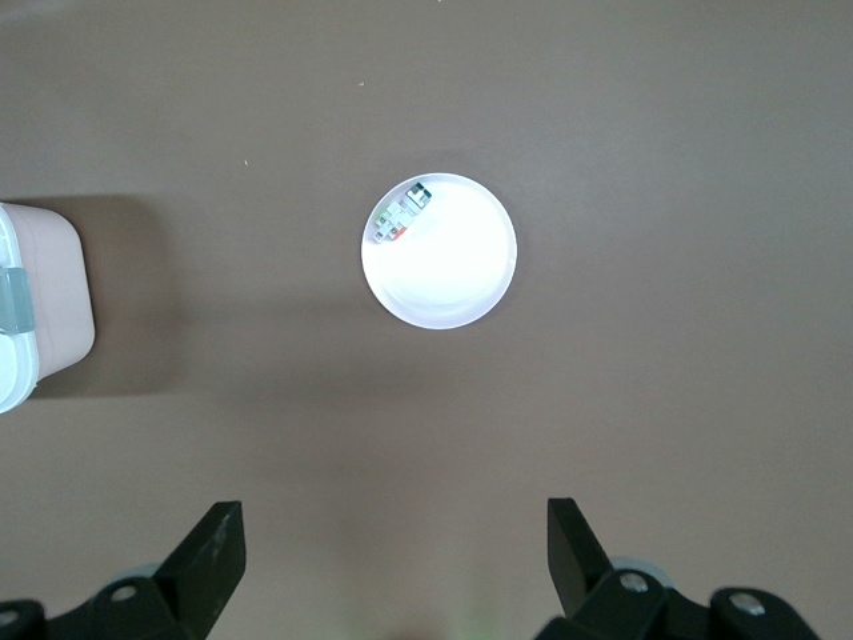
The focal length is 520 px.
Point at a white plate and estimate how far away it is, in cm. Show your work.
Pixel: (440, 276)
Opposite edges: (384, 196), (493, 306)
Size in pixels = √((493 − 384)² + (306 − 196)²) = 155 px
Physical size ≈ 18.3 cm
Depth = focal length × physical size ÷ size in pixels = 520 × 18.3 ÷ 155 = 61.4 cm
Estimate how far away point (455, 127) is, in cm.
60.5
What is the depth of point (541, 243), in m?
0.623
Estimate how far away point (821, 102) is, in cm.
58.3
